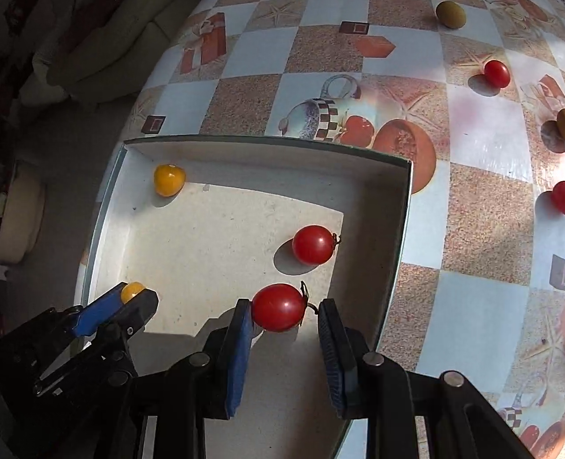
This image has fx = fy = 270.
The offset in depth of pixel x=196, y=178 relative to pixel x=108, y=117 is -42 inches.
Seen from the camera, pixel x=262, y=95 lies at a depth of 8 inches.
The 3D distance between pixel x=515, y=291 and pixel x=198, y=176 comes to 9 inches.
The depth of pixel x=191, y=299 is 7 inches.
